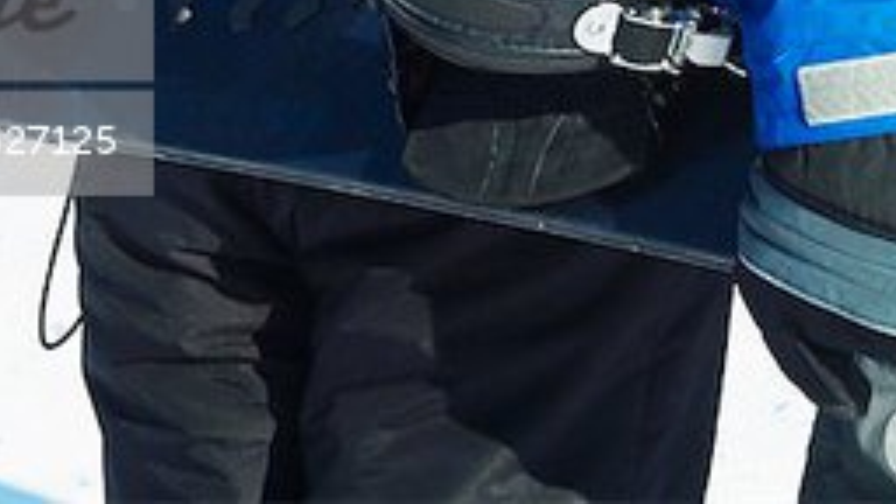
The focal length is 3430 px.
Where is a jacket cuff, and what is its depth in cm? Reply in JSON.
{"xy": [883, 92], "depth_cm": 169.2}
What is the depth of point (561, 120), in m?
1.97
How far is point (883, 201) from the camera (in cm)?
171.5
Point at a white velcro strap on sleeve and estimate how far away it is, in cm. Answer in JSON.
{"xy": [894, 82], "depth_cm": 169.2}
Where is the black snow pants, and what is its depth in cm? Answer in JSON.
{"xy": [386, 355], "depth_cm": 214.7}
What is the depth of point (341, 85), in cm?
214.6
